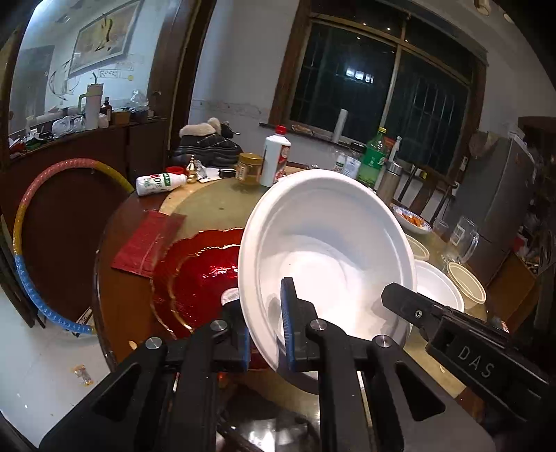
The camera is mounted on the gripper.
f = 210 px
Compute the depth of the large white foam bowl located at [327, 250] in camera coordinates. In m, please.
0.155

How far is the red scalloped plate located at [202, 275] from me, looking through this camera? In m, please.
0.257

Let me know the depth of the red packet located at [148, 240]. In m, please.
0.335

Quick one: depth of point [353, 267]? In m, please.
0.155

